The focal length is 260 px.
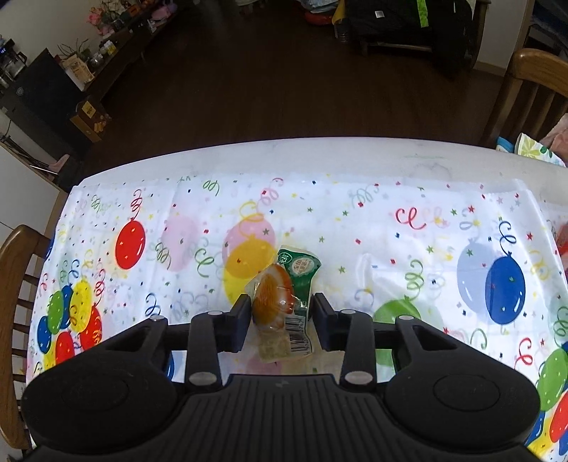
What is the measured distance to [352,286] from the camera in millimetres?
171

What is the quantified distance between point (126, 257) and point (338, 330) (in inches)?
8.15

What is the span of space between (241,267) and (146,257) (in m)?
0.09

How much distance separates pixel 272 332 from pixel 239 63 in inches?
72.76

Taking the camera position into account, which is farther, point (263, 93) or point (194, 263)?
point (263, 93)

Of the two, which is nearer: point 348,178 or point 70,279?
point 348,178

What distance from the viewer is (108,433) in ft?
0.10

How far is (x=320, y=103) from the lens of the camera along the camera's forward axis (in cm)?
118.4

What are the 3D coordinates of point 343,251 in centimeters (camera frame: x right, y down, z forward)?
(4.3, 1.0, 18.1)

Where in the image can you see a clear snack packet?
(273, 299)

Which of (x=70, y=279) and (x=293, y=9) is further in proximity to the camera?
(x=293, y=9)

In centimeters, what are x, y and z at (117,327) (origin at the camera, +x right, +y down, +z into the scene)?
(-14.5, 8.0, 19.4)

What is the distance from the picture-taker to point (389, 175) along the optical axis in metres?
0.20

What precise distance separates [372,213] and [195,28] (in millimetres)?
2973

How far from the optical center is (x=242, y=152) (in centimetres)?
23.4

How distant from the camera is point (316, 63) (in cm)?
132.8

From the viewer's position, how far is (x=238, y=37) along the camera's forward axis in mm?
1688

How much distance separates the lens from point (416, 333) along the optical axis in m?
0.08
